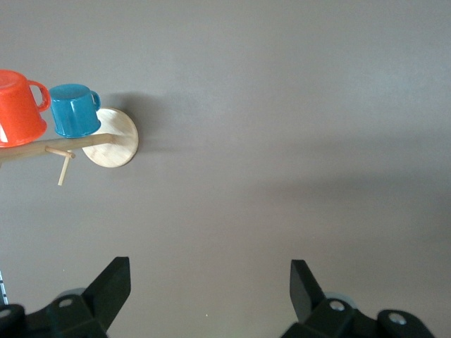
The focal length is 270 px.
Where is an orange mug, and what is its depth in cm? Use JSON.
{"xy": [18, 105], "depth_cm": 32.3}
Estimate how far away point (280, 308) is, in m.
0.655
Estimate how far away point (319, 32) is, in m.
0.528
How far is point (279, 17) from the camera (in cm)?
52.9
